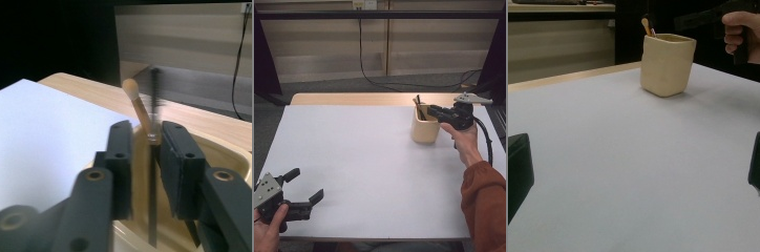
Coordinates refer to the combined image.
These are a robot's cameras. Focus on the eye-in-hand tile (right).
By my estimate, the cream cup near [667, 65] is forty-three centimetres from the camera.
Ranking the spot at pixel [607, 65] and the spot at pixel [635, 128] by depth, the farther comes out as the spot at pixel [607, 65].
The distance between the lens and the spot at pixel [541, 71] is one hundred fifty-eight centimetres.
The photo places the spot at pixel [551, 243] at a depth of eighteen centimetres.
The straight-line distance between the spot at pixel [551, 243] and the cream cup near [667, 65] is thirty-five centimetres.
The range from the camera to the spot at pixel [650, 163] is twenty-nine centimetres.
Seen from the camera, the spot at pixel [643, 182] lies at a depth of twenty-six centimetres.
The spot at pixel [568, 83] lies at roughly forty-nine centimetres from the camera.
